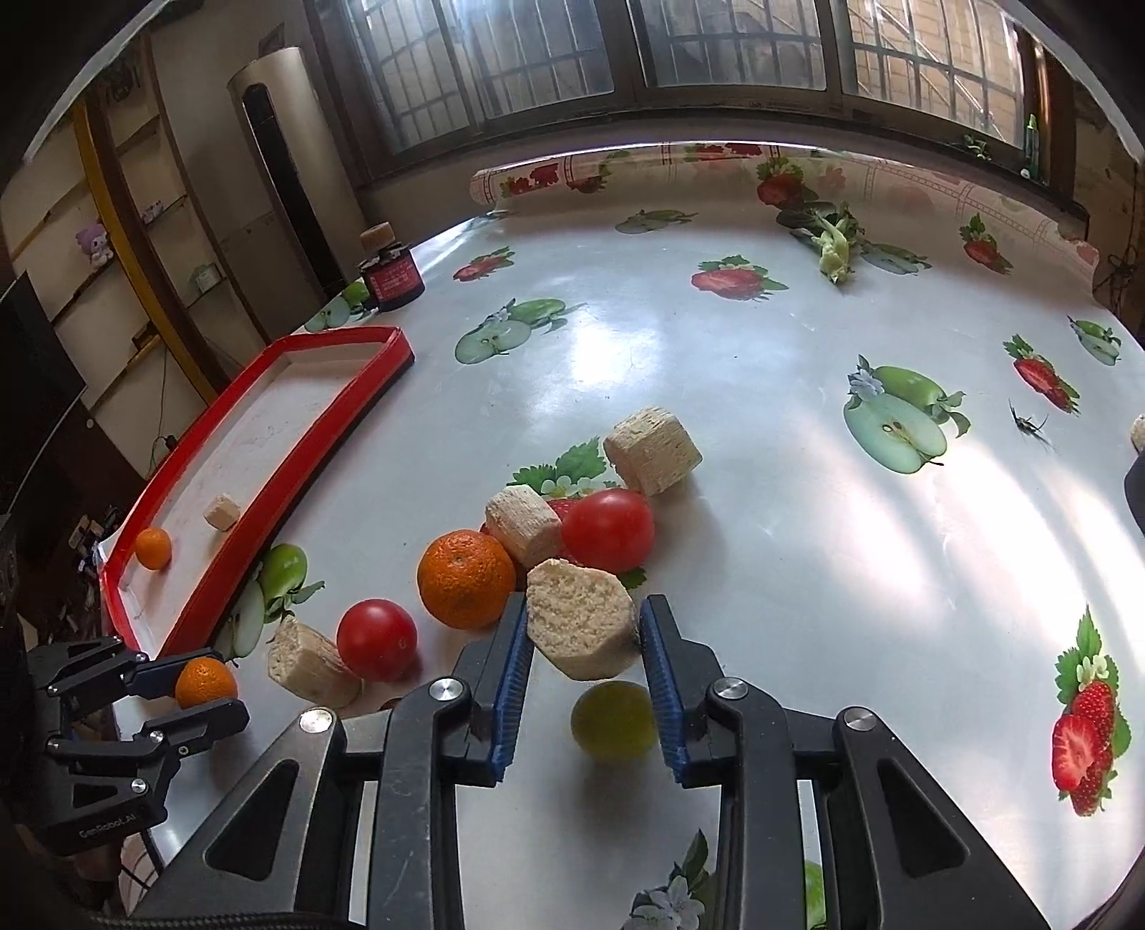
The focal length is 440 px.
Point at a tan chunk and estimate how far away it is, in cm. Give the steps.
Pixel: (582, 614)
Edges: (528, 621), (635, 617)
Apparent size = √((635 - 528)² + (621 - 617)²) = 107 px
True size ≈ 2.7 cm
Depth = focal length × true size / apparent size = 440 × 2.7 / 107 = 11.1 cm
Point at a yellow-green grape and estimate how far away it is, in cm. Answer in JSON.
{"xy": [614, 727], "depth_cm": 12.8}
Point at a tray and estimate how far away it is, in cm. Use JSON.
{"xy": [256, 447], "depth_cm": 28.8}
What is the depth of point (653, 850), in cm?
10.1
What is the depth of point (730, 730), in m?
0.071
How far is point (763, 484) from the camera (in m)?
0.179
